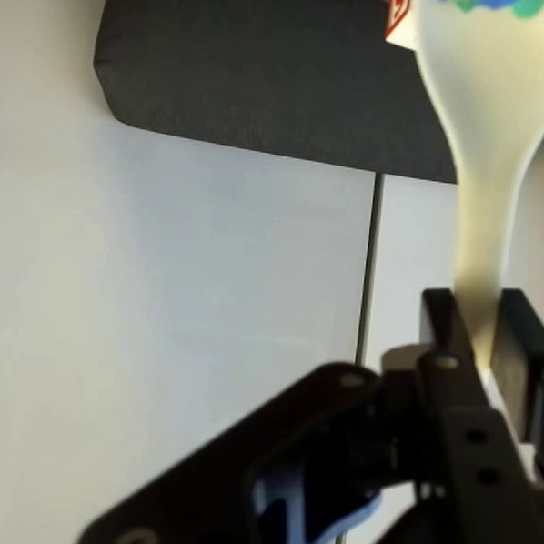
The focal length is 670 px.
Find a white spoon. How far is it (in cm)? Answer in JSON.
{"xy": [501, 62], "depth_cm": 15.0}
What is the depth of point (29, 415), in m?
1.47
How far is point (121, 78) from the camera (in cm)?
136.7
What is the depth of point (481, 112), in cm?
15.4
